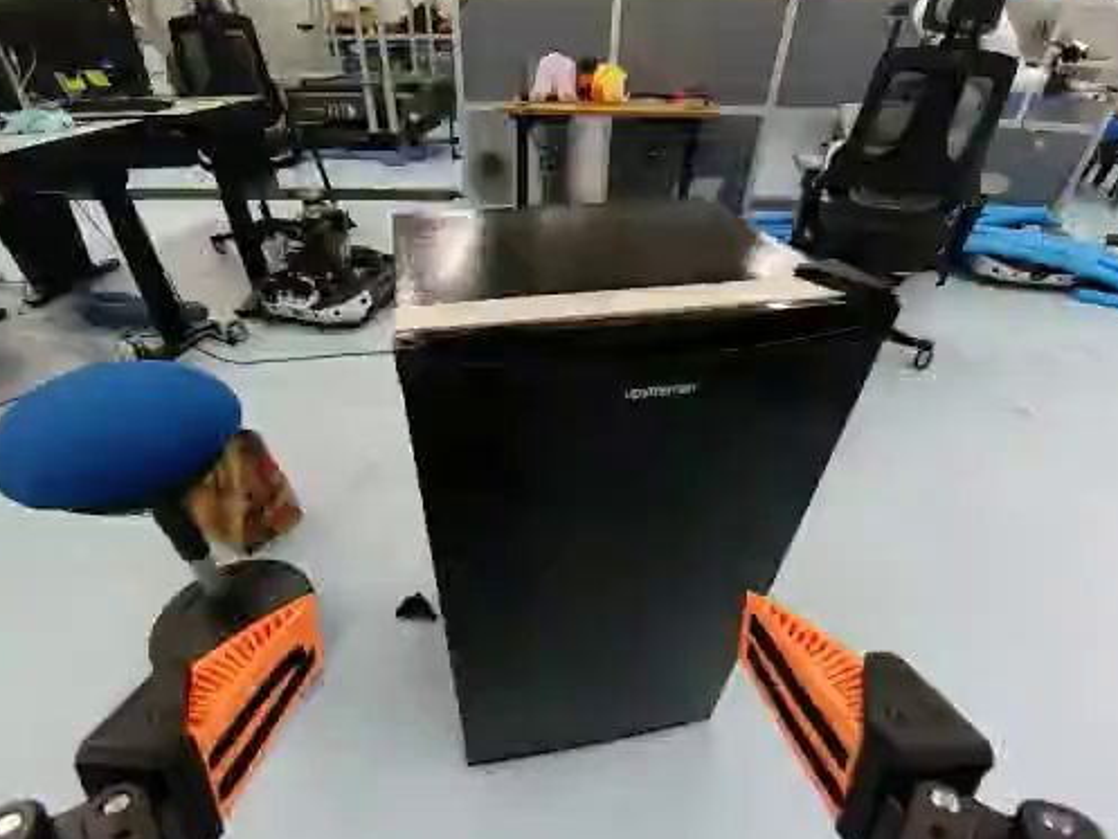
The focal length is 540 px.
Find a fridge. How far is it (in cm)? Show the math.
Pixel: (606, 516)
Edges: (421, 493), (847, 422)
Apparent size = √((847 − 421)² + (493 − 422)²) = 432 px
Physical size ≈ 45.1 cm
Distance from the camera = focal length × physical size / apparent size = 540 × 45.1 / 432 = 56.4 cm
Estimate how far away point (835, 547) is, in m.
1.326
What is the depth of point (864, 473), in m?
1.549
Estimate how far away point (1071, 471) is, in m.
1.560
